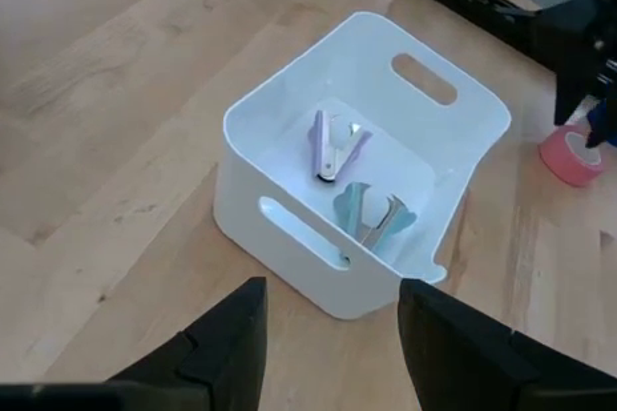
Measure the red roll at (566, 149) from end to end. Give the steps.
Actual size ≈ 6.1 cm
Endpoints: (557, 129), (584, 184)
Size in the image = √((584 - 557)² + (184 - 129)²) = 61 px
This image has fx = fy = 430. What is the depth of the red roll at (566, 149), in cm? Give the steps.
Distance = focal length × actual size / size in the image = 430 × 6.1 / 61 = 43.0 cm
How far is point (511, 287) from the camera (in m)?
0.33
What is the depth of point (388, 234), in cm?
29.7
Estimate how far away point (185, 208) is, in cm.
27.8
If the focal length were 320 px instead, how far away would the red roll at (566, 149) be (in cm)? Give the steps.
Distance = focal length × actual size / size in the image = 320 × 6.1 / 61 = 32.0 cm
